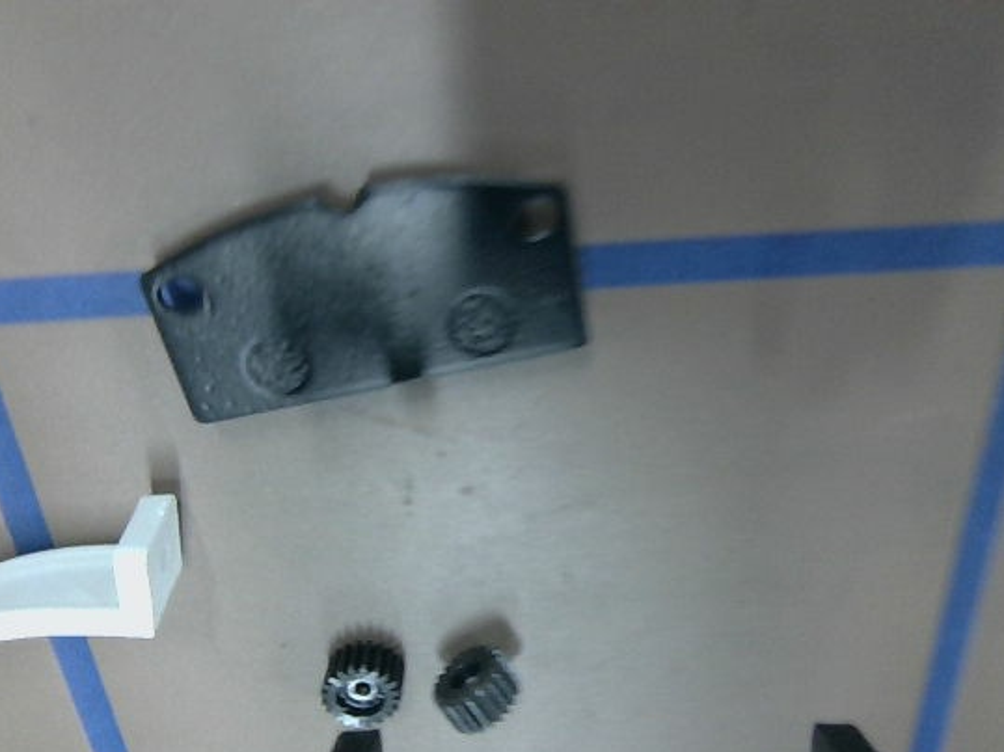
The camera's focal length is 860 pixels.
The width across the small black bearing gear at (477,684) works out to 2.0 cm.
The estimated depth of the small black bearing gear at (477,684) from the camera is 22.8 cm.
